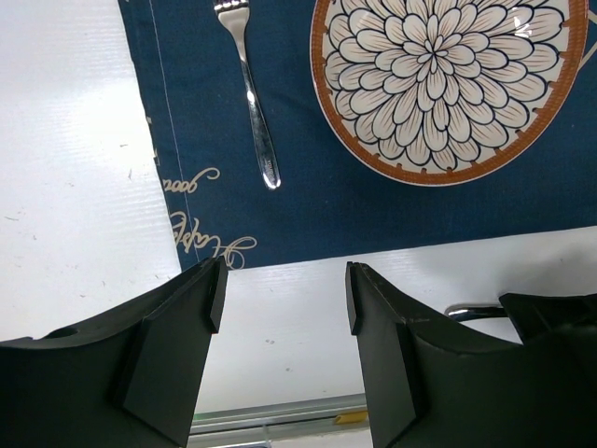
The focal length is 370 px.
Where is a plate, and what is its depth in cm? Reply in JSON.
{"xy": [436, 89], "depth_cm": 30.2}
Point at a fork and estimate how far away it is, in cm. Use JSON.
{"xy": [233, 19], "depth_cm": 28.5}
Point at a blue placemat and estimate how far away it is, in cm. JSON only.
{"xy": [332, 209], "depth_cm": 33.6}
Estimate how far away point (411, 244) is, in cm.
35.2
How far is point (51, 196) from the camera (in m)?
0.32
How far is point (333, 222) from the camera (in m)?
0.34
